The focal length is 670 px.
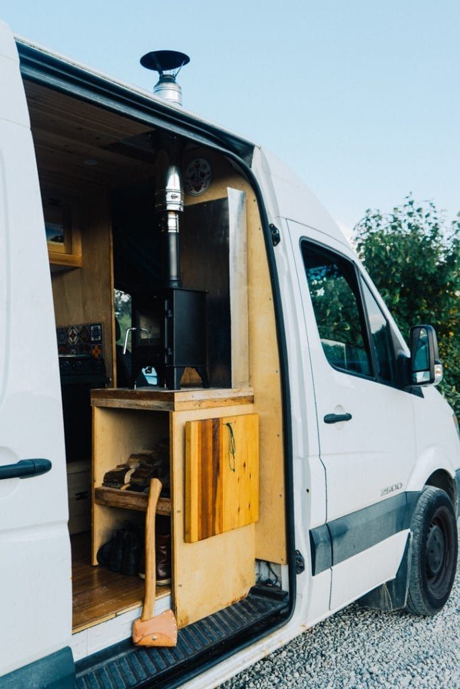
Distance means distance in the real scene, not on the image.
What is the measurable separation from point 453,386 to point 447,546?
3.48 metres

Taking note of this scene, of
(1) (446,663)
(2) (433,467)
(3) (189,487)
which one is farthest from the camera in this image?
(2) (433,467)

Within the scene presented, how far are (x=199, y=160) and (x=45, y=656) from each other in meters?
2.61

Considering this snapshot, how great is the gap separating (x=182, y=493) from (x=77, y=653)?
2.50 ft

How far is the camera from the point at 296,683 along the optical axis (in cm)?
325

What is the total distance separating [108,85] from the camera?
7.79ft

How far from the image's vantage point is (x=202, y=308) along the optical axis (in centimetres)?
346

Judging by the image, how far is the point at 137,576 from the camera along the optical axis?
10.4 feet

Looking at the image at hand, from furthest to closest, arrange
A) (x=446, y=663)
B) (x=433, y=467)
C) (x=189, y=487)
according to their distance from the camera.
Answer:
1. (x=433, y=467)
2. (x=446, y=663)
3. (x=189, y=487)

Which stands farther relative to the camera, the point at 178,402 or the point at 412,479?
the point at 412,479

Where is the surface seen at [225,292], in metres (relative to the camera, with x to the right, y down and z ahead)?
(-0.02, -0.27, 3.44)

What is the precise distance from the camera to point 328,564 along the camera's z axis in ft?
10.2

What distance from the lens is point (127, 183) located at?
14.5 feet

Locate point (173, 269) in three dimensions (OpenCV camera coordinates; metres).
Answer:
(-0.30, -0.39, 3.50)

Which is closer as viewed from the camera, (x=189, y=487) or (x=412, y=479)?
(x=189, y=487)

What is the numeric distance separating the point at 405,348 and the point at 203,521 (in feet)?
5.70

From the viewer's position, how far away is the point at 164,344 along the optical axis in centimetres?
333

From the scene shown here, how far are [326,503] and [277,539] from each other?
0.31 metres

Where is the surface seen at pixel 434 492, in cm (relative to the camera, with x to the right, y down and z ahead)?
(124, 89, 403)

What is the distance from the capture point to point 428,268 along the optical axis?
693 centimetres

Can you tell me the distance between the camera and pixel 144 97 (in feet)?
8.30

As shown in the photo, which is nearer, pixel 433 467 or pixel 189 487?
pixel 189 487

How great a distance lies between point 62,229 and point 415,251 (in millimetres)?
3903
